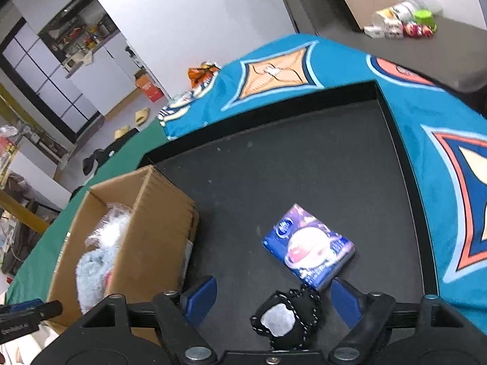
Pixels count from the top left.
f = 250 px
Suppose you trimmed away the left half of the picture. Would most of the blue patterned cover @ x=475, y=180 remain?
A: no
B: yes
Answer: B
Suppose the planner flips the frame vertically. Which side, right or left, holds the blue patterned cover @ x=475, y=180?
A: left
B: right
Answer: B
